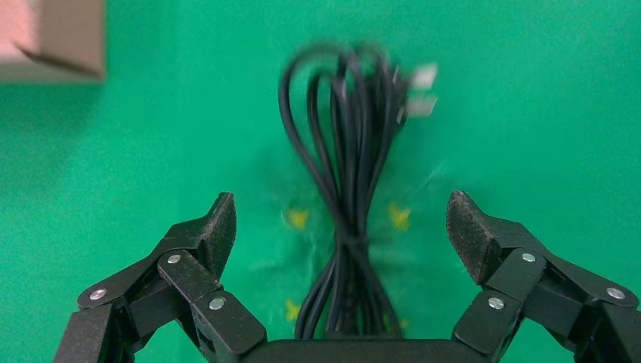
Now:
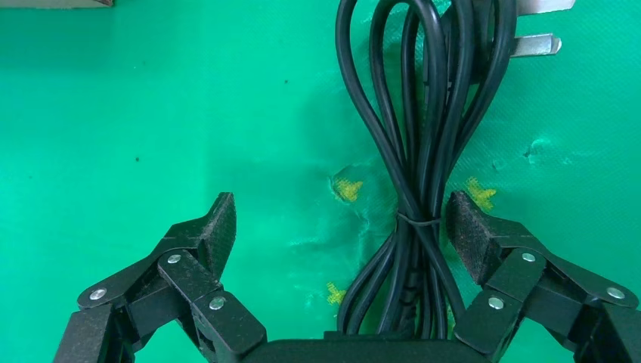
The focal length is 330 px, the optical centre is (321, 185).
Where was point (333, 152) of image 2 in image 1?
[285, 189]
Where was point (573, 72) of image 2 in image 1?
[451, 124]
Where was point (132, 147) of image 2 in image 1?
[115, 192]
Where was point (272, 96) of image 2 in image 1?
[235, 147]
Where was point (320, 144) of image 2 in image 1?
[274, 183]
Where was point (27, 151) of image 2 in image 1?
[15, 200]
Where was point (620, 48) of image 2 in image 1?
[478, 108]
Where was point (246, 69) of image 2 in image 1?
[214, 126]
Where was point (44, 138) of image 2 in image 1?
[33, 187]
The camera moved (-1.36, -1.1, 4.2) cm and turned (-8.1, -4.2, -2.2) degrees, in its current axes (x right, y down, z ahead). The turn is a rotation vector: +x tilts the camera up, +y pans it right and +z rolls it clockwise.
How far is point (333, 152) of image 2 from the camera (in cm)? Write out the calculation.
In image 1: (285, 189)
Lens distortion: small
Corrected for the turn = (285, 189) rotated by (8.1, 4.2, 2.2) degrees = (310, 141)
Shift in x = 310 - 333 = -23 px
Pixels from centre = 310 - 321 = -11 px
Depth = (focal length * move right - pixels from centre * move ahead) / shift = (330 * (-1.36) - (-11) * 4.2) / (-23) = (-448.8 - (-46.2)) / (-23) = -402.6 / (-23) = 17.5 cm
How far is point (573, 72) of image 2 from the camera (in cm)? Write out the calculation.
In image 1: (451, 124)
Lens distortion: small
Corrected for the turn = (451, 124) rotated by (8.1, 4.2, 2.2) degrees = (489, 77)
Shift in x = 489 - 573 = -84 px
Pixels from centre = 489 - 321 = 168 px
Depth = (focal length * move right - pixels from centre * move ahead) / shift = (330 * (-1.36) - 168 * 4.2) / (-84) = (-448.8 - 705.6) / (-84) = -1154.4 / (-84) = 13.7 cm
